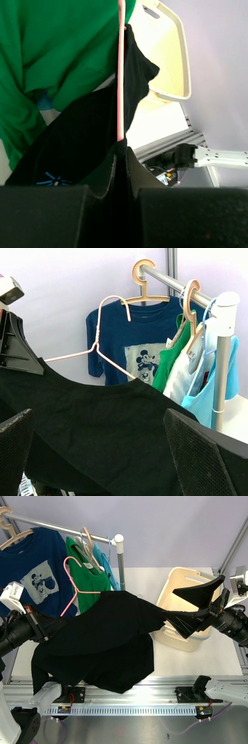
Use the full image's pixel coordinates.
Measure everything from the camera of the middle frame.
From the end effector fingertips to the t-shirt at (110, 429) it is 10.3 in.
